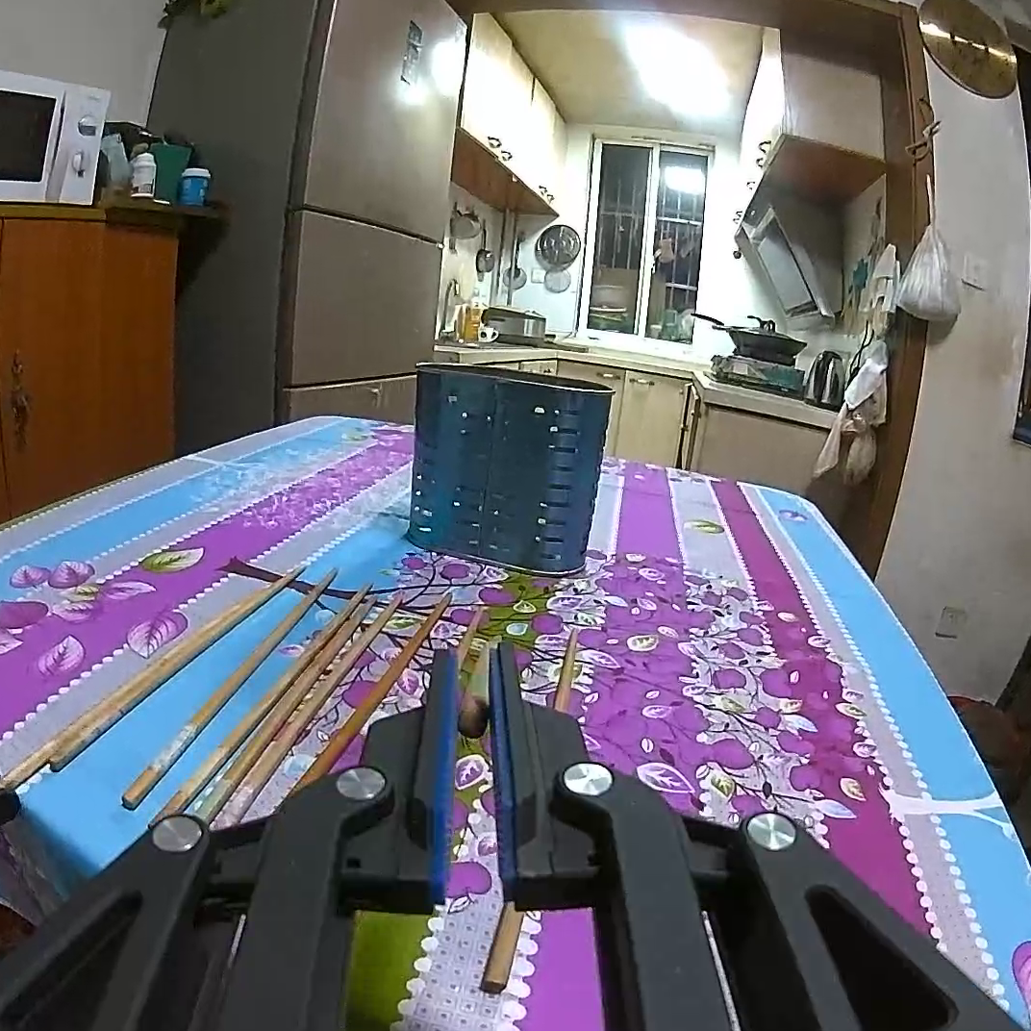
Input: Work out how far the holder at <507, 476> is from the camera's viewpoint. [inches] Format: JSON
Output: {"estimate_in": 16.8}
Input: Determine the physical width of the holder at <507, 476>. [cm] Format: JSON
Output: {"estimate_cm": 14.0}
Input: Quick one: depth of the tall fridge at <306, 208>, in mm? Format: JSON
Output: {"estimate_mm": 953}
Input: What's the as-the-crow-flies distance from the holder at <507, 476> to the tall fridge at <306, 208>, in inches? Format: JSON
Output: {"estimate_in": 32.9}
